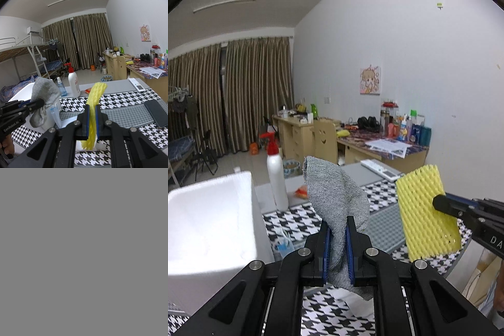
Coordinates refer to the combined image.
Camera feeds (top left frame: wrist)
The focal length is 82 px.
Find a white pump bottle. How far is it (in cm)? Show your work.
Location: (74, 83)
Edges: (68, 62), (77, 97)
Size in the image = √((77 − 68)² + (97 − 62)²) = 36 px
Actual size ≈ 20.1 cm
Distance = focal length × actual size / size in the image = 82 × 20.1 / 36 = 45.8 cm
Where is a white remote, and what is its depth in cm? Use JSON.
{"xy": [137, 84], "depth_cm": 46.3}
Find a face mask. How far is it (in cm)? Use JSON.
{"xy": [55, 112], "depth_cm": 26.2}
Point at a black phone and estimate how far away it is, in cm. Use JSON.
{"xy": [156, 113], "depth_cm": 24.1}
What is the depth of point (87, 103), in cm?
13.3
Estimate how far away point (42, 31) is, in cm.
294.4
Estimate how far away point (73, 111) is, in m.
0.368
